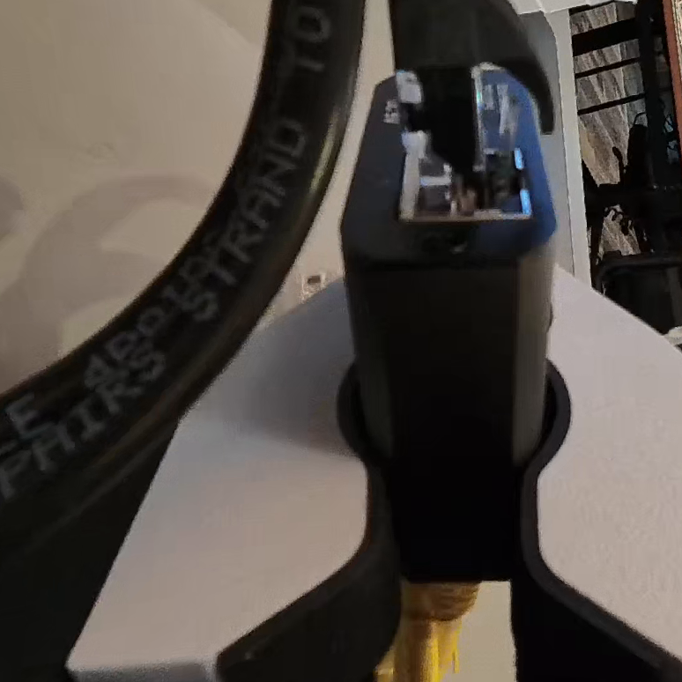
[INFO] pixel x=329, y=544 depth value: 7 cm.
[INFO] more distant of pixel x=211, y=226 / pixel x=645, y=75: Pixel x=645, y=75.
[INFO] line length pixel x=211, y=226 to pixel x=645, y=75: 279 cm.
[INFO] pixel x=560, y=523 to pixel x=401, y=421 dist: 2 cm.
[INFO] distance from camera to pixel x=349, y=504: 8 cm.
